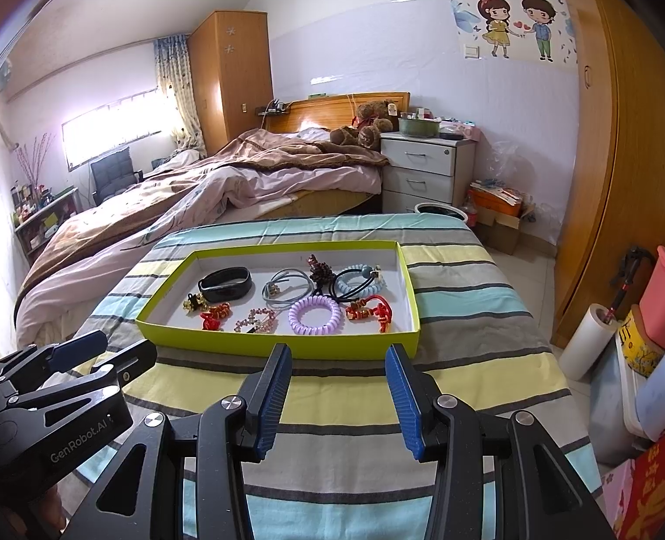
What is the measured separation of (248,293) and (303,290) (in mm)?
64

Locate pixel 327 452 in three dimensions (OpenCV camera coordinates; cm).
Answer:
(-0.3, 12.1, 14.9)

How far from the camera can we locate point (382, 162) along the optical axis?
124.4 cm

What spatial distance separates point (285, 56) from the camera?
188.5 cm

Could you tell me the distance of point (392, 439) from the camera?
153 millimetres

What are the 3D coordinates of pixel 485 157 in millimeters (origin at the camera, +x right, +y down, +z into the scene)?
(859, -647, 1244)

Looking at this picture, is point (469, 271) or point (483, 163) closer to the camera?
point (469, 271)

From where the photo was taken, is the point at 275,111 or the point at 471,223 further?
the point at 275,111

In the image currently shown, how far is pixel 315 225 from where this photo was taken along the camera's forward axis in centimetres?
44.2

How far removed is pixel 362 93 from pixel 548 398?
6.325 ft

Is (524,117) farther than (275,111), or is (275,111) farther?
(275,111)

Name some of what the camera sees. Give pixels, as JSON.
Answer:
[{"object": "paper roll", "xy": [587, 340]}, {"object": "lime-green shallow box", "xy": [269, 346]}, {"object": "black wristband", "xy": [225, 284]}, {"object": "blue hair tie", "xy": [361, 280]}, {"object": "grey hair tie", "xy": [286, 284]}, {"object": "wooden wardrobe", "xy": [622, 165]}]

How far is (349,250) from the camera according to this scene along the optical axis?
1.067 feet

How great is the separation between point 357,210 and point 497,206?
75.3 centimetres

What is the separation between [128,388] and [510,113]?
1775mm

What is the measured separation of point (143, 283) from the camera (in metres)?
0.340

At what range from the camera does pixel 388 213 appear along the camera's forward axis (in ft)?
4.647

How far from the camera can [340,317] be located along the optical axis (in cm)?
25.5
